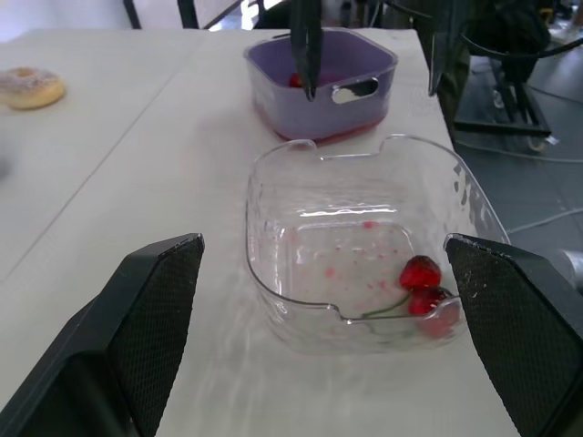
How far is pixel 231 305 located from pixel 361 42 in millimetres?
358

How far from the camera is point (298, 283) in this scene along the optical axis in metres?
0.277

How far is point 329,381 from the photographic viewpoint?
0.739ft

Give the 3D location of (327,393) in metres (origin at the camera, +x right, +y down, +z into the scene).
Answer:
(0.021, 0.109, 0.220)

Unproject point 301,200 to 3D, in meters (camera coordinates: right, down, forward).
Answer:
(0.008, -0.016, 0.334)

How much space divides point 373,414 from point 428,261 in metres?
0.111

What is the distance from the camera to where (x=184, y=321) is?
0.275 feet

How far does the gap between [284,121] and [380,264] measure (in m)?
0.188

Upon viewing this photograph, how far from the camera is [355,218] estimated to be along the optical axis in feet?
1.059

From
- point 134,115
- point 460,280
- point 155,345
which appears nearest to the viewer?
point 155,345

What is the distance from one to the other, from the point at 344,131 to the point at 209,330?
0.269 meters

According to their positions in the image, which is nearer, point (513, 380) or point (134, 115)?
point (513, 380)

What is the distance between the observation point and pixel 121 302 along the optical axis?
6.2 centimetres

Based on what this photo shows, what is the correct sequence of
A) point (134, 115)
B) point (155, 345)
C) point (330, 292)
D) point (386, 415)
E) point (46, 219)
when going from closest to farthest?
point (155, 345) → point (386, 415) → point (330, 292) → point (46, 219) → point (134, 115)

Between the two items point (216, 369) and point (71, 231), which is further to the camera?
point (71, 231)

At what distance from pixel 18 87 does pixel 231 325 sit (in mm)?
471

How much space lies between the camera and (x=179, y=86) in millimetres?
530

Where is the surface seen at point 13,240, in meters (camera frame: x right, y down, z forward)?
(-0.257, 0.021, 0.324)

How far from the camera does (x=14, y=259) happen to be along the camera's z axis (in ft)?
1.009

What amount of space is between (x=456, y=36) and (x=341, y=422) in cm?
22.9

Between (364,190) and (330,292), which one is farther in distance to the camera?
(364,190)

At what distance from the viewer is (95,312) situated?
6.1 centimetres

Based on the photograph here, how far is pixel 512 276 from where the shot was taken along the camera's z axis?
0.073m
